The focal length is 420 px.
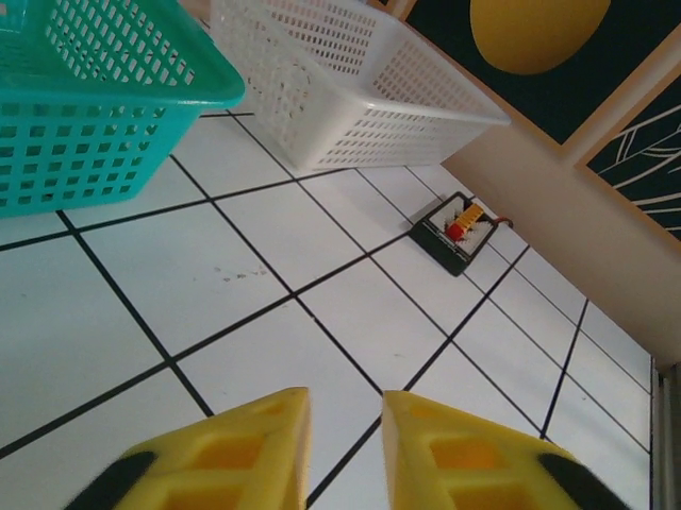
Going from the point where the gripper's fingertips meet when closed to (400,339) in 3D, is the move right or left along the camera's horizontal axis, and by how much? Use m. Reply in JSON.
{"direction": "right", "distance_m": 0.046}

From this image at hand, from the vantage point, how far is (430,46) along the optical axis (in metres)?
0.609

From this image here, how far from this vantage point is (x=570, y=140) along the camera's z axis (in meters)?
0.572

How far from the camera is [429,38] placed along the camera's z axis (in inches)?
25.31

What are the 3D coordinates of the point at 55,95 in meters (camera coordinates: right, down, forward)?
(-0.109, -0.063, 0.161)

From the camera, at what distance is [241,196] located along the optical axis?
343 millimetres

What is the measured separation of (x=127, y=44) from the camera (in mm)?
283

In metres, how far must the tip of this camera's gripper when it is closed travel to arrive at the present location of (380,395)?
0.192

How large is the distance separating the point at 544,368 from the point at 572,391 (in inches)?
1.33

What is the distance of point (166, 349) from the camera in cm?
22.6

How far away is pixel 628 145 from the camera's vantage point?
53.6cm

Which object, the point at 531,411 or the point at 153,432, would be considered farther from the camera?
the point at 531,411

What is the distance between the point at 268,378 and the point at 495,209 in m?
0.517

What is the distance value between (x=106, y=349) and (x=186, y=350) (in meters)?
0.039

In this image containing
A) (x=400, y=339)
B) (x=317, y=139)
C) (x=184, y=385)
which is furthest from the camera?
(x=317, y=139)

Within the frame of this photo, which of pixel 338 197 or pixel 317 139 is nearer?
pixel 317 139

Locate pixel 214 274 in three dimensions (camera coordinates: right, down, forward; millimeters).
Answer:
(-81, 11, 275)

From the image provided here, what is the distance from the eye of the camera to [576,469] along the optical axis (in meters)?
0.061

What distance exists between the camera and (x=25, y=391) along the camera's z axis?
18.2 centimetres

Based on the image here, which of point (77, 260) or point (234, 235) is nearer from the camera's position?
point (77, 260)

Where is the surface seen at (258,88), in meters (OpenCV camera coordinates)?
(-0.078, -0.163, 0.405)

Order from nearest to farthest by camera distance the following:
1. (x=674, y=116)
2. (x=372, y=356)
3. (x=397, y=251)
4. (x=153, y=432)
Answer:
1. (x=153, y=432)
2. (x=372, y=356)
3. (x=397, y=251)
4. (x=674, y=116)

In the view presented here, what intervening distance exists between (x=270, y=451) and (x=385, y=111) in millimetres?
333

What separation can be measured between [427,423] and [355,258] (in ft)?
0.948

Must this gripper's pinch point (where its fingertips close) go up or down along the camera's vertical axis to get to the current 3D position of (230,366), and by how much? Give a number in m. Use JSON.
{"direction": "down", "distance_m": 0.027}

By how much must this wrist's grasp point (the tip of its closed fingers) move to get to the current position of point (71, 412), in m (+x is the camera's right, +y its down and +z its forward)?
(-0.120, 0.035, 0.091)

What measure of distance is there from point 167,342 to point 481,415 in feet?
0.739
